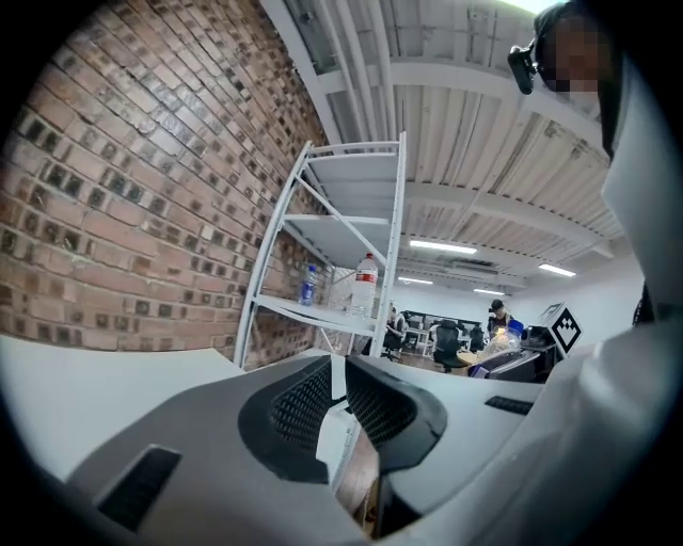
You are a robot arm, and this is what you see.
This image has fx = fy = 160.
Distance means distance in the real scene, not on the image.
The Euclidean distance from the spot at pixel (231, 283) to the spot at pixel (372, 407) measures 73.8 centimeters.
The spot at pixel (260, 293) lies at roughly 80.2 centimeters from the camera.
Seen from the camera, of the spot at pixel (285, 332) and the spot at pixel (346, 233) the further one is the spot at pixel (285, 332).
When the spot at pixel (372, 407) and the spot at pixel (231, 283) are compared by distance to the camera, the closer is the spot at pixel (372, 407).
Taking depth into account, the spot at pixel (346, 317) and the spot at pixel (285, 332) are 60.0 centimeters apart.
